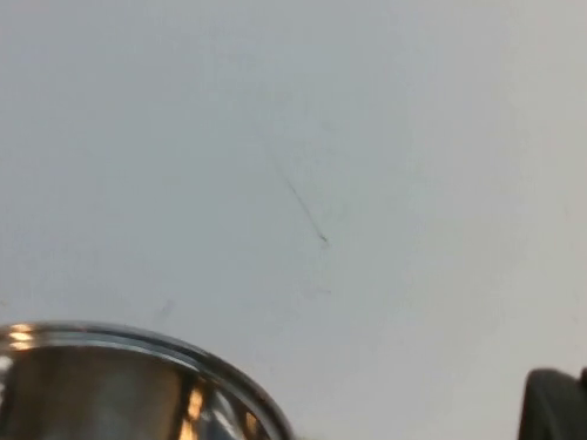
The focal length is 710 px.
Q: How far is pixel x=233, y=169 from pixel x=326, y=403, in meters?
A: About 0.228 m.
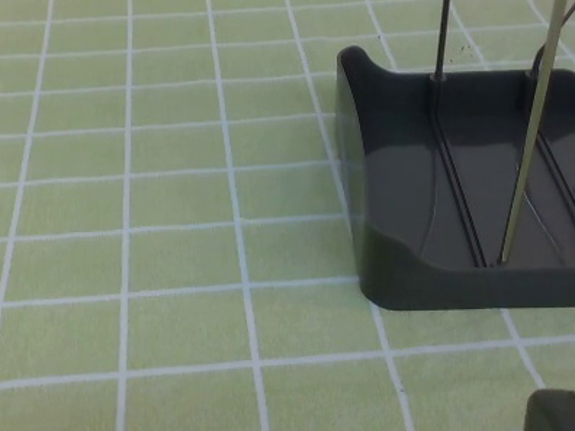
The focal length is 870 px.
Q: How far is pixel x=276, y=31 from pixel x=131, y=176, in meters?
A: About 0.165 m.
